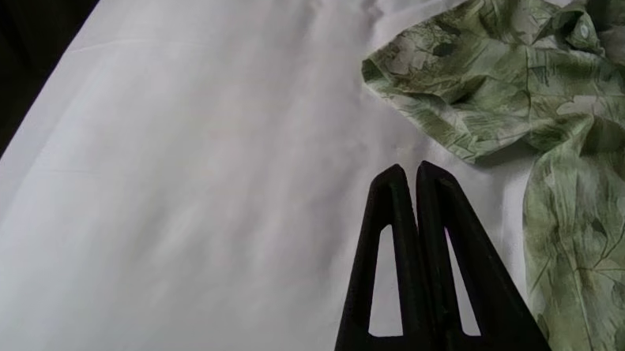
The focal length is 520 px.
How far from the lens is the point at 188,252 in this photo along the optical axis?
1.225 feet

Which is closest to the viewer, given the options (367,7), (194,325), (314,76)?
(194,325)

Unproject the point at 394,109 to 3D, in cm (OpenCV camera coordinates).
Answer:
(7.6, -6.0, 46.6)

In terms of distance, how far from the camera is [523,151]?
0.434 m

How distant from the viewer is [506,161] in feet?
1.411

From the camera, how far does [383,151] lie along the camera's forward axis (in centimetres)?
43.0

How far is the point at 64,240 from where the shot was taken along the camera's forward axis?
1.228 ft

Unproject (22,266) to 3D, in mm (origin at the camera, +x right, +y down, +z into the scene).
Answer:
(-198, 63, 370)

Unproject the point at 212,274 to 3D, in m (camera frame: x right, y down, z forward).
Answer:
(-0.070, 0.070, 0.366)

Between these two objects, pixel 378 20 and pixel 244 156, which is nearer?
pixel 244 156

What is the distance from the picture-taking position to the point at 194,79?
1.534ft

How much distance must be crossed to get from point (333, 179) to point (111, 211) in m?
0.165

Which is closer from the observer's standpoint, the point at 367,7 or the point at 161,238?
the point at 161,238

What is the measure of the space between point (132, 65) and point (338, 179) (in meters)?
0.212

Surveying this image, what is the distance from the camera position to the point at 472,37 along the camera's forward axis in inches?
19.35

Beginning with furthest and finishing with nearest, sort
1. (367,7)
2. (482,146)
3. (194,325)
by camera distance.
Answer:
1. (367,7)
2. (482,146)
3. (194,325)

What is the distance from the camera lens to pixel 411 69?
0.486 meters

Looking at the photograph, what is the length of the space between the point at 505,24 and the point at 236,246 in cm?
37.0

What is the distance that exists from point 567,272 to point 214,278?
25.3 centimetres

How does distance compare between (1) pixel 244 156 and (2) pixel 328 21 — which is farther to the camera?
(2) pixel 328 21

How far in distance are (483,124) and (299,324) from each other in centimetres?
23.1

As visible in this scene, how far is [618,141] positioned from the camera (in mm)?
406

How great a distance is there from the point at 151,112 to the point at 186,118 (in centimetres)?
2.8
